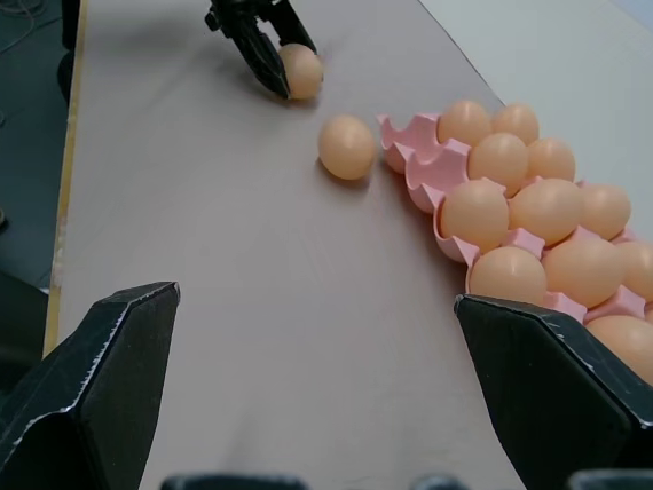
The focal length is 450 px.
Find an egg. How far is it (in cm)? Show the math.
Position in the image: (545, 208)
Edge pixels: (518, 194), (577, 222)
Size in the image = √((577 − 518)² + (222 − 194)²) = 65 px
True size ≈ 3.8 cm
Depth = focal length × true size / size in the image = 450 × 3.8 / 65 = 26.3 cm
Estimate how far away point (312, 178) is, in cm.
31.9
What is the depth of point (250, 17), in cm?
34.7
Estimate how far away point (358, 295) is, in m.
0.262
